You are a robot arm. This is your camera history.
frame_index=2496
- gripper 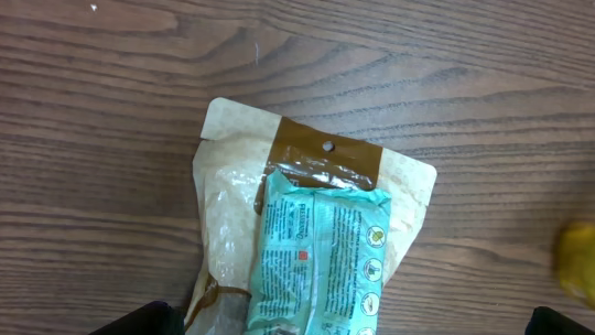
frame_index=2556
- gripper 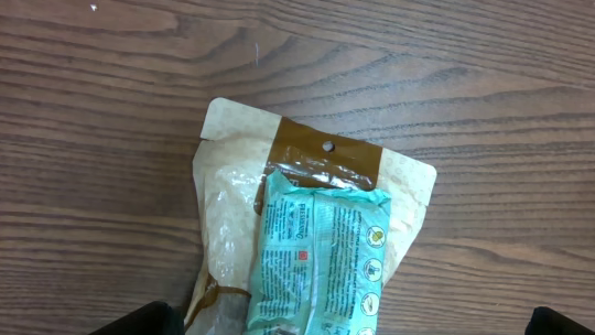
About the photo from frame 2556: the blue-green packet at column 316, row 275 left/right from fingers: left by 17 millimeters
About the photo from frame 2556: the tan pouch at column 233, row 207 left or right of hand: left
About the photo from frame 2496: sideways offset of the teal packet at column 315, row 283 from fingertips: left by 18 millimeters
